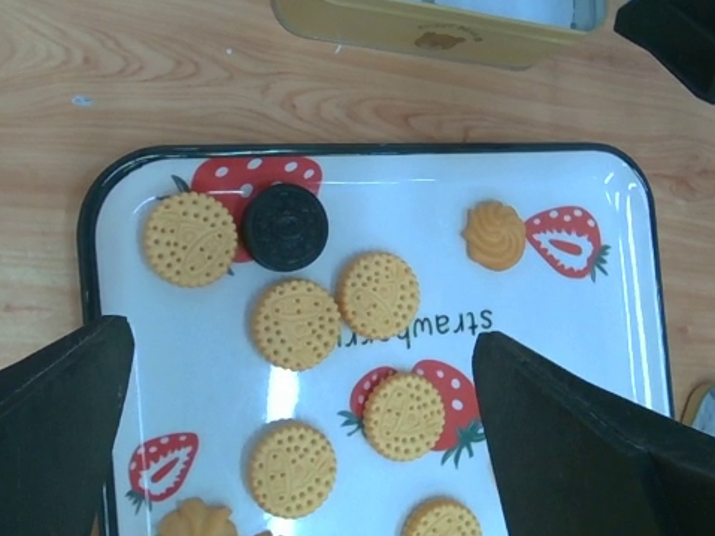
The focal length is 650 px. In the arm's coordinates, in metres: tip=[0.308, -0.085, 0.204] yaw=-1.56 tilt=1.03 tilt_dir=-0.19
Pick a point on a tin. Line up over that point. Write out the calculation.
Tin: at (405, 29)
Going straight down, the gripper lands at: (183, 338)
Gap right in the image ≈ 0.107 m
Gap up in the image ≈ 0.169 m
Image right, in the arm's axes = (cos(yaw), sin(yaw)) = (cos(-1.56), sin(-1.56)) = (0.011, -1.000)
Image up, in the arm's axes = (-sin(yaw), cos(yaw)) = (1.000, 0.011)
Move = gap right × image right + gap up × image up = 0.107 × (0.011, -1.000) + 0.169 × (1.000, 0.011) = (0.170, -0.105) m
New position = tip + move = (0.308, -0.085) + (0.170, -0.105) = (0.478, -0.190) m
Length of the move = √(0.170² + (-0.105)²) = 0.200 m
Lined up to begin with (within 0.02 m)? 0.200 ≥ 0.02, so no
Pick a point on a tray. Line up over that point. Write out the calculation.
Tray: at (584, 326)
Going straight down, the gripper lands at: (183, 338)
Gap right in the image ≈ 0.253 m
Gap up in the image ≈ 0.013 m
Image right, in the arm's axes = (cos(yaw), sin(yaw)) = (cos(-1.56), sin(-1.56)) = (0.011, -1.000)
Image up, in the arm's axes = (-sin(yaw), cos(yaw)) = (1.000, 0.011)
Move = gap right × image right + gap up × image up = 0.253 × (0.011, -1.000) + 0.013 × (1.000, 0.011) = (0.016, -0.253) m
New position = tip + move = (0.308, -0.085) + (0.016, -0.253) = (0.324, -0.338) m
Length of the move = √(0.016² + (-0.253)²) = 0.254 m
Lined up to begin with (within 0.02 m)? 0.254 ≥ 0.02, so no
